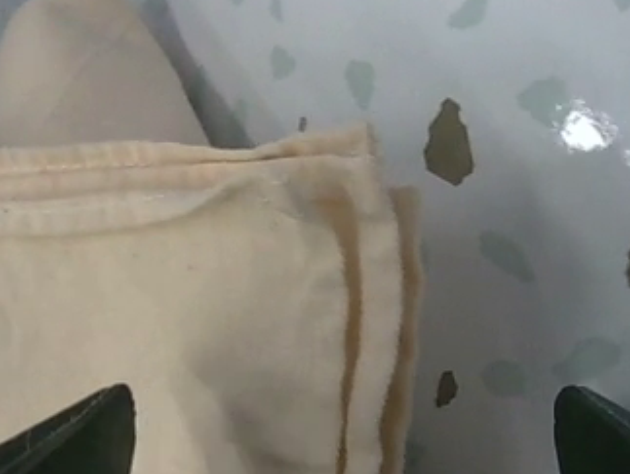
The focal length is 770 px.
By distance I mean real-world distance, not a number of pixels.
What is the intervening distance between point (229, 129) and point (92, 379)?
0.333 ft

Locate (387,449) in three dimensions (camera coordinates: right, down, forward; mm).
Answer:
(13, 39, 136)

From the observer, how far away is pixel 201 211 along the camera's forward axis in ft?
0.51

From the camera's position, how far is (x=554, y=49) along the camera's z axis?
0.16 m

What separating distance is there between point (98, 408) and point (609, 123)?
0.358 ft

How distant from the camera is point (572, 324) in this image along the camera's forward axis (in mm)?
158

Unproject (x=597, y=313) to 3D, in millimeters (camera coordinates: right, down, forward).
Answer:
(58, 16, 153)

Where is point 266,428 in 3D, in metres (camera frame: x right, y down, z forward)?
(-0.010, 0.038, 0.149)

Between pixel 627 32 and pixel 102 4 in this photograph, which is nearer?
pixel 627 32

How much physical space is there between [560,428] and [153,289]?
0.291ft

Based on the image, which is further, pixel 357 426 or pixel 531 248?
pixel 531 248

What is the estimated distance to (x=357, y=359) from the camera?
136mm

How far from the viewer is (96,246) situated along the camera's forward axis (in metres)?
0.17

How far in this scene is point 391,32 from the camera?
19.4 centimetres

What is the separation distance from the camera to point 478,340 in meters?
0.18

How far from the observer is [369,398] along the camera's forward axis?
5.21 inches

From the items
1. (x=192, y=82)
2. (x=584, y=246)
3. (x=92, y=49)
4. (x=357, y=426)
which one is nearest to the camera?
(x=357, y=426)

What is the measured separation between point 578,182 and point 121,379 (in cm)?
10.8

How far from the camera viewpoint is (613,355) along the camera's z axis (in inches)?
5.94

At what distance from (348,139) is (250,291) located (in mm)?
35

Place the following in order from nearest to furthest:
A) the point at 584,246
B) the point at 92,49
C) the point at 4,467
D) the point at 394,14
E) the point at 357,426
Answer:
the point at 4,467
the point at 357,426
the point at 584,246
the point at 394,14
the point at 92,49

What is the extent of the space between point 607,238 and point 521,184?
0.078 feet

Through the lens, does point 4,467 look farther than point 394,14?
No
